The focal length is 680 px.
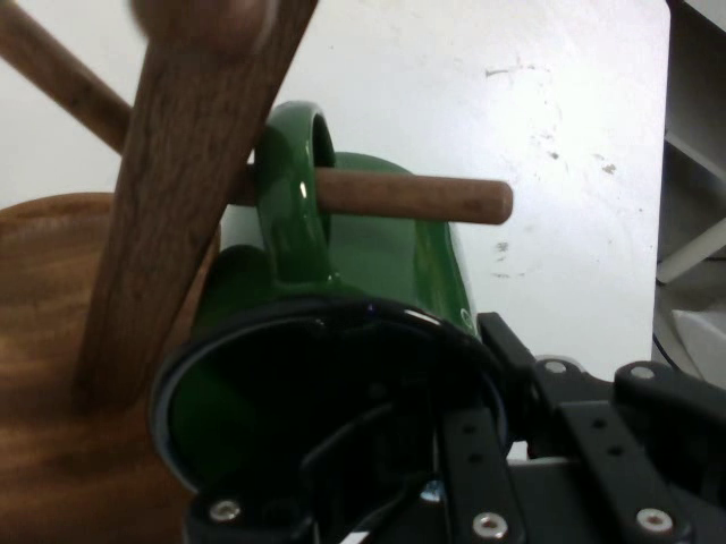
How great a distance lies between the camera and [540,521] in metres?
0.103

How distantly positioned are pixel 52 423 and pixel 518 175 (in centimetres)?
29.6

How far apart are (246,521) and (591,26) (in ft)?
1.762

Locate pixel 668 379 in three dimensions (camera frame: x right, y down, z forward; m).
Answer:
(0.064, 0.023, 0.146)

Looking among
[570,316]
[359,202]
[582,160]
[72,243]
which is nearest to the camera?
[359,202]

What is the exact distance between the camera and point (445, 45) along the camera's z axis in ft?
1.475

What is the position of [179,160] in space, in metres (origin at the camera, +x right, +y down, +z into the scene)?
(-0.038, -0.023, 0.143)

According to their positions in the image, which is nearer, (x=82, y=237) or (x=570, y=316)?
(x=82, y=237)

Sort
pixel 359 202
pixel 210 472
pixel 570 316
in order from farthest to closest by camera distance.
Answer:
pixel 570 316 → pixel 210 472 → pixel 359 202

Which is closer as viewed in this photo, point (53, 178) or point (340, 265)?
point (340, 265)

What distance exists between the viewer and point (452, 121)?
417 millimetres

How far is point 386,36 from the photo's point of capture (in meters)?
0.427

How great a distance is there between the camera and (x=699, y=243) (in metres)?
1.177

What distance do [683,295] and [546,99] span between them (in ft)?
3.081

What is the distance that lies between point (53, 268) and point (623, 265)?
1.056 feet

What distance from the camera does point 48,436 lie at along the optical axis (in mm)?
232

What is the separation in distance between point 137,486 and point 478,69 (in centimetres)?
33.6

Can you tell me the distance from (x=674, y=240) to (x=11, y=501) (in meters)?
1.348

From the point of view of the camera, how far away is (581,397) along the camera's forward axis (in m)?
0.137

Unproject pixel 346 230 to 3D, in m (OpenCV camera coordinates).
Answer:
(-0.004, -0.010, 0.172)

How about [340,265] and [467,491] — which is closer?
[467,491]

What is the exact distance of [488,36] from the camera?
0.476m

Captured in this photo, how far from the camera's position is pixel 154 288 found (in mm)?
184
